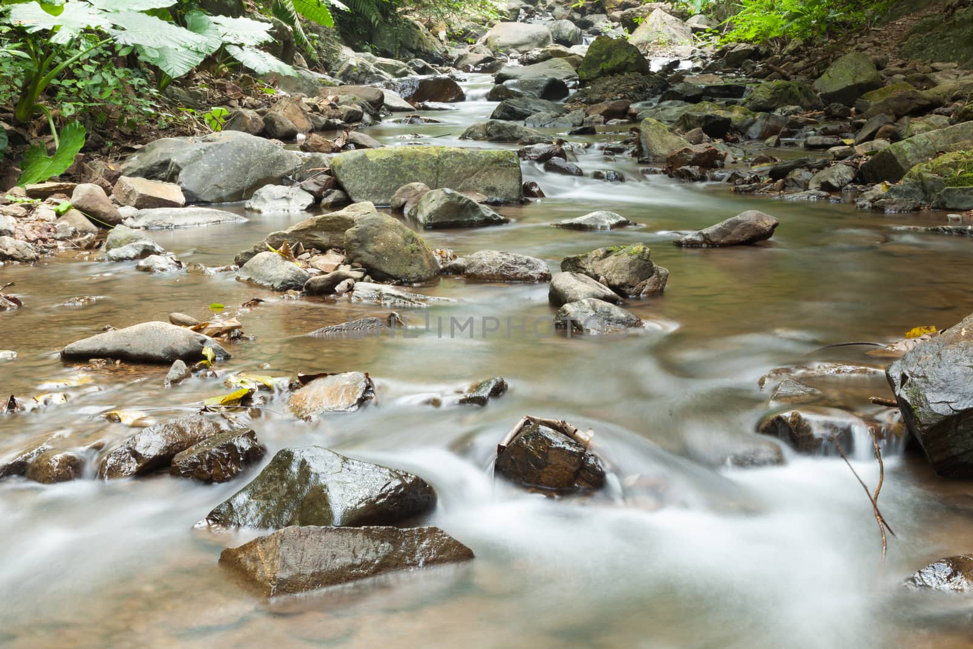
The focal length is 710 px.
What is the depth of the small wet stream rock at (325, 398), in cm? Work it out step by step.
Endpoints: (287, 401), (374, 388)
Real size ≈ 39.0 cm
Size in the image = √((374 − 287)² + (401 − 388)²) = 88 px
Distance from the camera = focal length × real size / size in the image = 710 × 39.0 / 88 = 314.7 cm
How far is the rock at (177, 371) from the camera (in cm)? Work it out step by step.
Endpoints: (163, 384), (190, 368)
Real size ≈ 14.2 cm
Size in the image = √((190 − 163)² + (384 − 368)²) = 31 px
Distance from the camera = focal length × real size / size in the image = 710 × 14.2 / 31 = 325.2 cm
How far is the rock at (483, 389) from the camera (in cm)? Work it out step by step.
Endpoints: (460, 404), (503, 378)
Real size ≈ 23.1 cm
Size in the image = √((503 − 460)² + (404 − 378)²) = 50 px
Distance from the camera = focal length × real size / size in the image = 710 × 23.1 / 50 = 328.0 cm
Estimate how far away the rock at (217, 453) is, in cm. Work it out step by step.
Endpoints: (172, 474), (255, 433)
Real size ≈ 34.2 cm
Size in the image = √((255 − 172)² + (474 − 433)²) = 93 px
Distance from the camera = focal length × real size / size in the image = 710 × 34.2 / 93 = 261.1 cm
